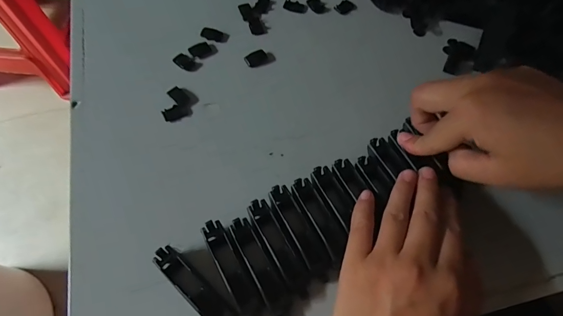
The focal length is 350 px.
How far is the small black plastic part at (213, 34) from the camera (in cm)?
34.6
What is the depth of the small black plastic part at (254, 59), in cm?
33.5
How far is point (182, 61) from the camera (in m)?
0.328
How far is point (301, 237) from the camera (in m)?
0.251
